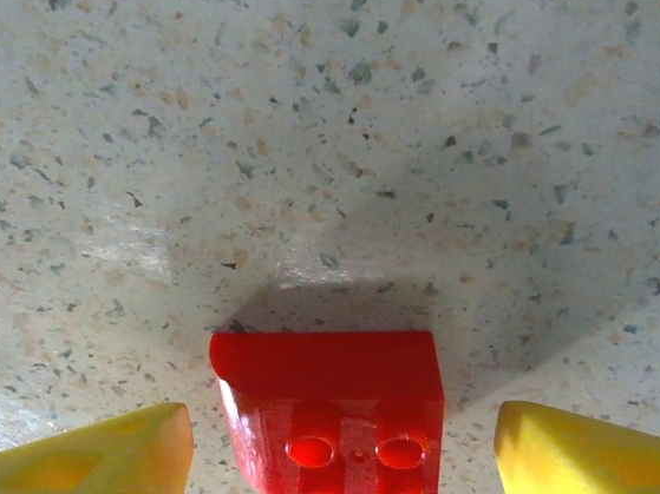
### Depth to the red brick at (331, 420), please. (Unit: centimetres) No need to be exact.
That's 8 centimetres.

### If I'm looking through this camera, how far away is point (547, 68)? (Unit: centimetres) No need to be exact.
I'd estimate 7 centimetres.

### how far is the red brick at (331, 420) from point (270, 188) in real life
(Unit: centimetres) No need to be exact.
I'd say 4 centimetres.

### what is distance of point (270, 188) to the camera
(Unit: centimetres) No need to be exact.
The camera is 8 centimetres from point (270, 188).

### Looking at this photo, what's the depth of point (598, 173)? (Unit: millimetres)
It's roughly 79 millimetres from the lens.

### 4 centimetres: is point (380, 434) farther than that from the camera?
Yes

